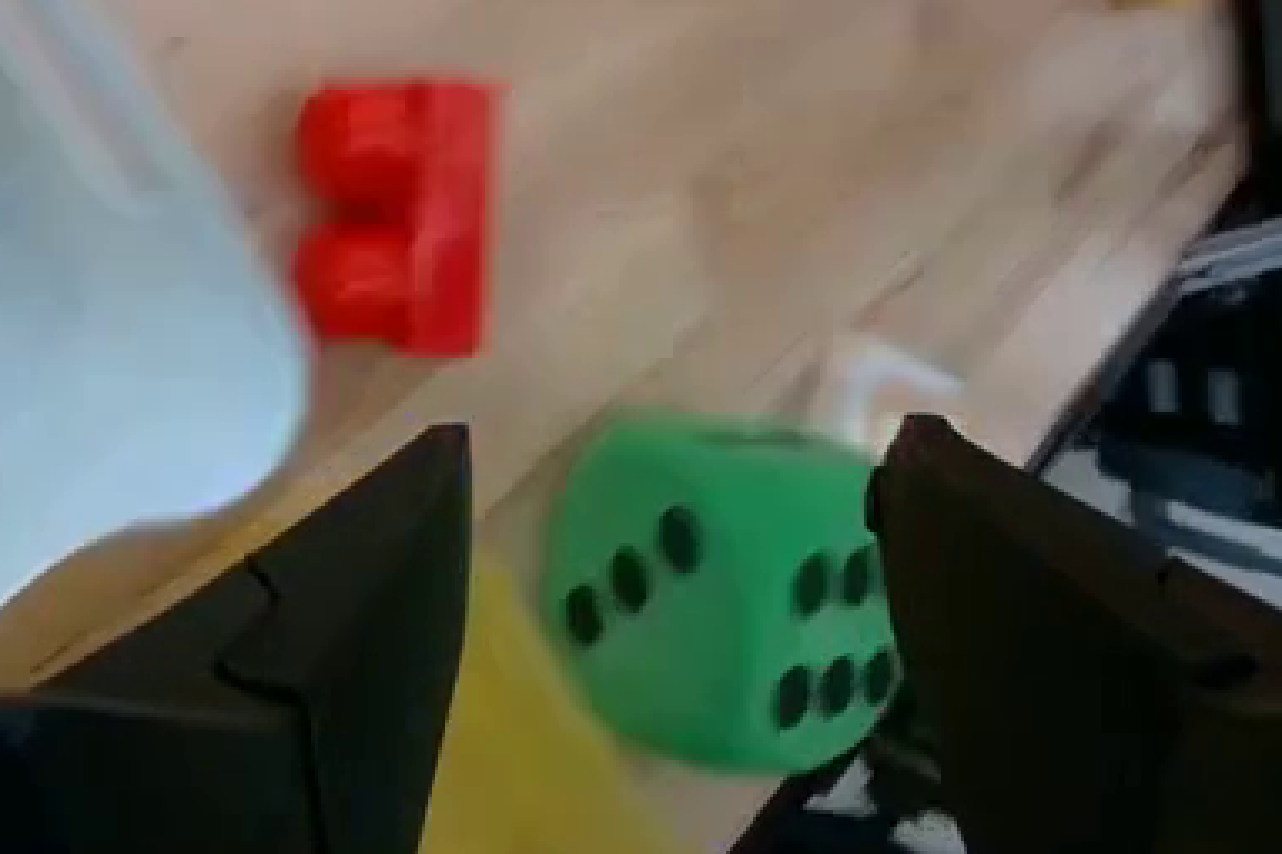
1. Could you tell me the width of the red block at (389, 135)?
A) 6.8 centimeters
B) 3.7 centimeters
B) 3.7 centimeters
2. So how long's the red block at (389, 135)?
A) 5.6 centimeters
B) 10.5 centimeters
A) 5.6 centimeters
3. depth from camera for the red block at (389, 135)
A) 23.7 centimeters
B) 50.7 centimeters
A) 23.7 centimeters
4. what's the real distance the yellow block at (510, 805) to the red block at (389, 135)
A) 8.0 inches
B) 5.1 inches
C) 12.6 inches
A) 8.0 inches
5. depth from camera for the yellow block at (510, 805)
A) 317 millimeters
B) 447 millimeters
A) 317 millimeters
